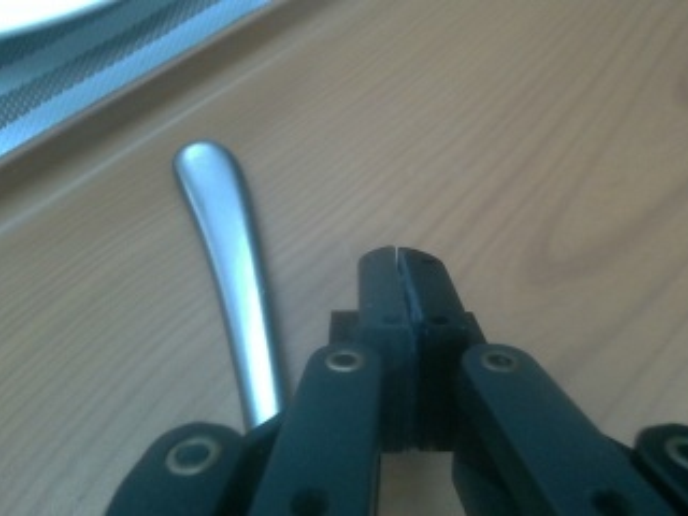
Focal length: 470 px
As seen in the photo, which lies farther from the camera: the mat at pixel (24, 106) or the metal handle at pixel (228, 267)? The mat is further.
depth of the spot at pixel (547, 409) The depth is 6.0 cm.
How far apart, point to point, are the mat at pixel (24, 106) and the spot at pixel (278, 69)? My estimate is 8.1 cm.
How far is the tray at pixel (592, 138) from the metal handle at pixel (228, 267)? About 12.7 cm.
